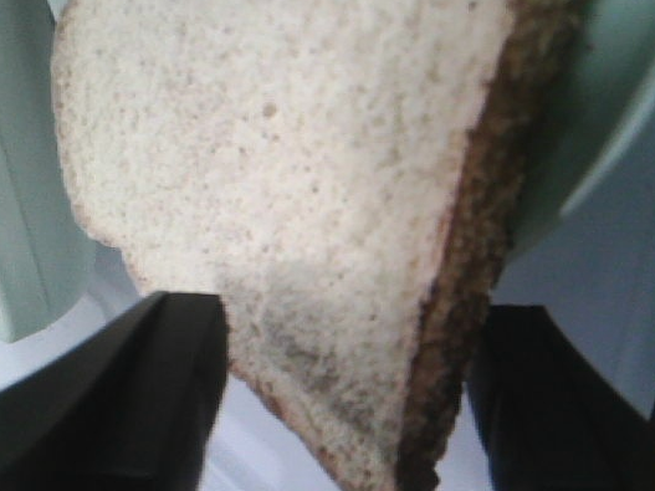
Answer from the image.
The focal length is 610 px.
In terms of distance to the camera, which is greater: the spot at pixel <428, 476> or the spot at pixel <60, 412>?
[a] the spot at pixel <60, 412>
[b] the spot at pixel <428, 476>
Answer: [b]
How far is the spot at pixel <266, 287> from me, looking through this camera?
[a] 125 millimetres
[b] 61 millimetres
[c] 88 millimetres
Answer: [a]
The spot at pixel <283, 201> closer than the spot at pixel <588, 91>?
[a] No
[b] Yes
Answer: [a]
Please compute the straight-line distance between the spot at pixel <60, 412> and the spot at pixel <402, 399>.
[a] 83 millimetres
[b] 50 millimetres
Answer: [b]
